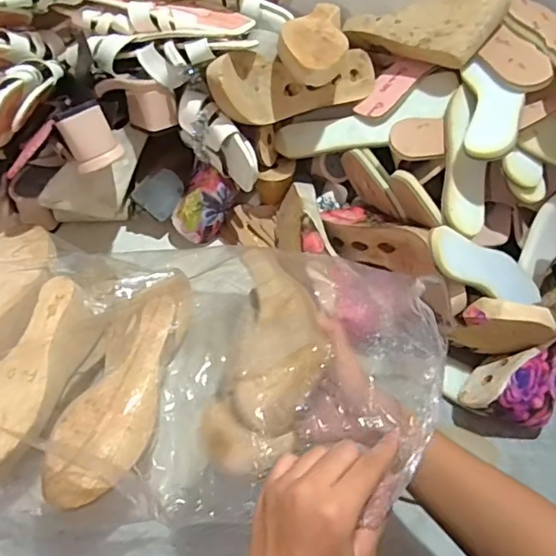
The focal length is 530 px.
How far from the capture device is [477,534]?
15.51 inches

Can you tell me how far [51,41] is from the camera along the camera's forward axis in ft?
2.245

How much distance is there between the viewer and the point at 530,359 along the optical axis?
1.893ft

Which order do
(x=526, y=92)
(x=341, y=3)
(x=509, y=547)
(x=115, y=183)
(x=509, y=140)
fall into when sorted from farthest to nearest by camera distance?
1. (x=341, y=3)
2. (x=115, y=183)
3. (x=526, y=92)
4. (x=509, y=140)
5. (x=509, y=547)

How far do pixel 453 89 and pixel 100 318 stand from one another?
1.655 ft

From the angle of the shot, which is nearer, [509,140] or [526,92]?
[509,140]

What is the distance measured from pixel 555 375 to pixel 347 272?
0.261 meters

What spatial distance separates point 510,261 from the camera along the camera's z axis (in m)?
0.616

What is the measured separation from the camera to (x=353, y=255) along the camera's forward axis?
65.8 cm

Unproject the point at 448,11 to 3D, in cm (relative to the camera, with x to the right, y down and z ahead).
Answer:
(20.2, -31.6, 62.2)

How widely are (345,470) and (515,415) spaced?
332 millimetres

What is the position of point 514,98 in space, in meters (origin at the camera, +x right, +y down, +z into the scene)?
(0.257, -0.196, 0.570)

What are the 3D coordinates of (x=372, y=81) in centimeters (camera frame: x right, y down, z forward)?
(12.4, -25.7, 69.1)

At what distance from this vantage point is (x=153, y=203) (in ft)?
2.285

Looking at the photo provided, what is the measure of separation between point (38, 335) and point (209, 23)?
414 mm

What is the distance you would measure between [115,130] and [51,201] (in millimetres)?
114

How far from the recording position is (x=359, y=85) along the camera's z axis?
2.256ft

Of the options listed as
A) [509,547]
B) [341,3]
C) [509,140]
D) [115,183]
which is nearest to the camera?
[509,547]

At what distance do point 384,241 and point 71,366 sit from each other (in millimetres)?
368

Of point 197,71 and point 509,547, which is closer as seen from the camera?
point 509,547

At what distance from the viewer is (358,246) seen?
0.650 meters

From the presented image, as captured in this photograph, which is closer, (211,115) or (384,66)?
(211,115)

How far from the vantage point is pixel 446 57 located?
627mm
